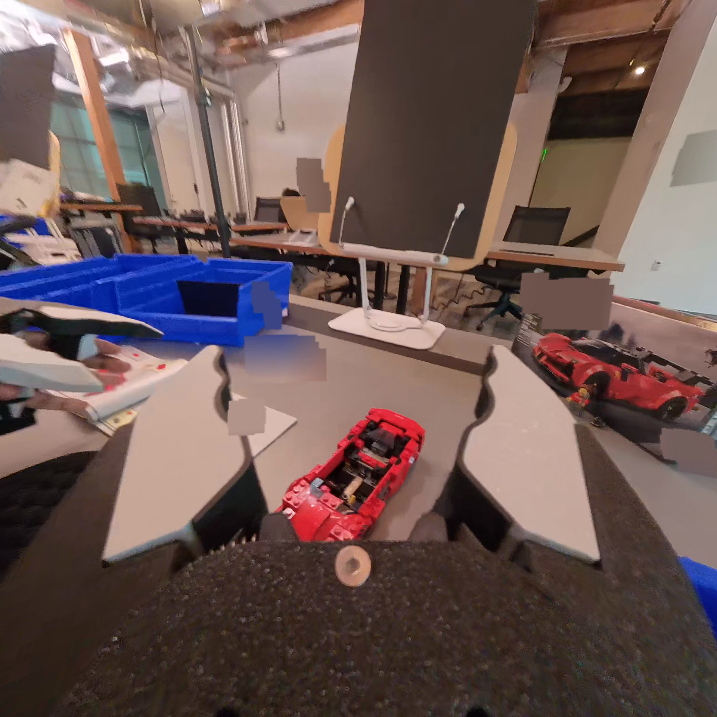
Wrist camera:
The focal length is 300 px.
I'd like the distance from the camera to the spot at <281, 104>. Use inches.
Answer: 185.5 in.
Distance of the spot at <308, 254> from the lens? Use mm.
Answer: 2123 mm.
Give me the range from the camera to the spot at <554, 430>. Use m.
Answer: 0.082 m.
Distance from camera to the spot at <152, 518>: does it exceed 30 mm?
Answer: Yes.
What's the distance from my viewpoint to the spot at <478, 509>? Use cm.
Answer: 6.7 cm.
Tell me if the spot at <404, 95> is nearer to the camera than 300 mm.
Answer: No.
